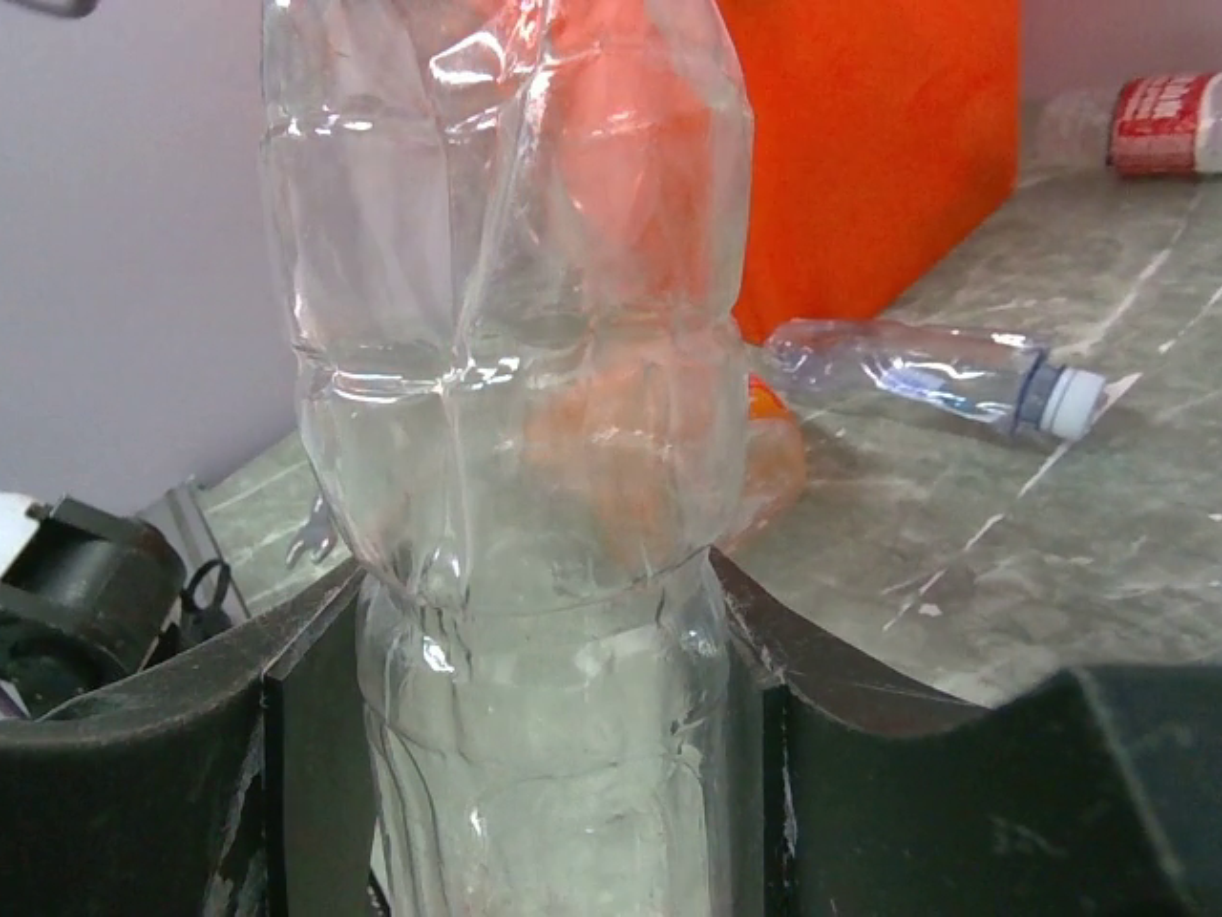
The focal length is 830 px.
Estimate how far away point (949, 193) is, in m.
0.53
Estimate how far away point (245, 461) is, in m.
0.71
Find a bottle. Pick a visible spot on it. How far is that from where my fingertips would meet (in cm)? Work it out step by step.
Where the fingertips would meet: pixel (550, 559), depth ≈ 14.9 cm
Bottle: pixel (980, 373), depth ≈ 39.5 cm
Forward = object depth - fingertip depth = 39.5 - 14.9 = 24.6 cm
Right of the fingertips ≈ 19.7 cm
Down from the fingertips ≈ -5.8 cm
Distance = √(forward² + right² + down²) = √(24.6² + 19.7² + (-5.8)²) = 32.0 cm
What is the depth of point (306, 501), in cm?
61.5
